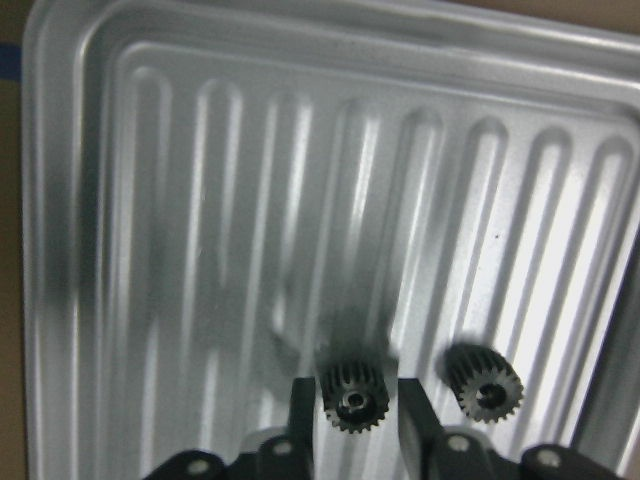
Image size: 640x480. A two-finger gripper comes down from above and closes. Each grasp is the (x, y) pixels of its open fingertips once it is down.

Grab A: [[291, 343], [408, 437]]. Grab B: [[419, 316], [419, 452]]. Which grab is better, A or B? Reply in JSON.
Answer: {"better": "A", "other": "misses"}

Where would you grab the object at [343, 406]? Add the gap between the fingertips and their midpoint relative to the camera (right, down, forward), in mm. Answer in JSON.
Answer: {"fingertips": [[289, 399], [416, 378]], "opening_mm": 44, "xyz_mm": [10, 51, 158]}

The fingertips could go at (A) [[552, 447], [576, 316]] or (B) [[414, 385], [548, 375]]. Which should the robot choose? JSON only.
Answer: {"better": "B", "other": "misses"}

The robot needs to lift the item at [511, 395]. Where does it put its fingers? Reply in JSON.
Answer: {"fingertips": [[426, 412], [537, 344]]}

